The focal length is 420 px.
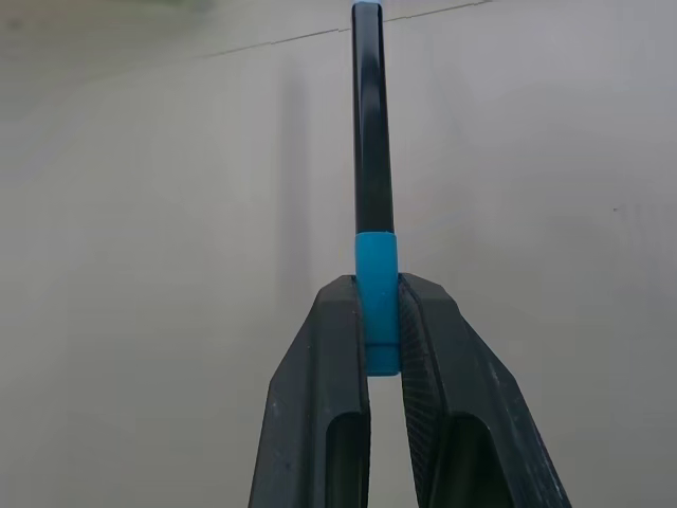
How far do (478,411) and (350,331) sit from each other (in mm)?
23

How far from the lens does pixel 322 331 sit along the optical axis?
7.1cm

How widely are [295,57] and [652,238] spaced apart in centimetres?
18.5

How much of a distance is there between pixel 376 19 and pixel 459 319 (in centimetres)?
9.2

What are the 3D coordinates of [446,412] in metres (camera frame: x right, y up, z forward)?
(0.016, -0.023, 0.060)

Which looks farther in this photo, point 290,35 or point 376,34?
point 290,35

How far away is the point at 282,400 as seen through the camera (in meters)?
0.063

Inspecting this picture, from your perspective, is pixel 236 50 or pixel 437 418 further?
pixel 236 50

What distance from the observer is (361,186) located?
0.102m

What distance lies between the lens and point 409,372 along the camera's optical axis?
0.079 metres

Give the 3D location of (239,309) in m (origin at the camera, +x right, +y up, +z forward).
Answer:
(-0.036, -0.020, 0.153)

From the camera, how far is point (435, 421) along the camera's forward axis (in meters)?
0.063

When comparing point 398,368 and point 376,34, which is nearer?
point 398,368

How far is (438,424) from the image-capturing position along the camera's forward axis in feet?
0.202

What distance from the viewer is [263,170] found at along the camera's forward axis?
18.5 cm

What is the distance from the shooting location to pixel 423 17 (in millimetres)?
230

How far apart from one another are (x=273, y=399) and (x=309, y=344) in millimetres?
12
